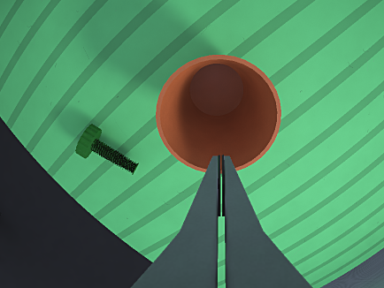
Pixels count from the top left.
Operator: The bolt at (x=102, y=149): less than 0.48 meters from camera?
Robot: yep
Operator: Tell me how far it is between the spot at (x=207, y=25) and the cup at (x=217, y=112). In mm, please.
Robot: 91 millimeters
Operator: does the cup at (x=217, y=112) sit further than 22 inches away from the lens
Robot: nope
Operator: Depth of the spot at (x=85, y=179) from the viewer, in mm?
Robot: 317 millimeters
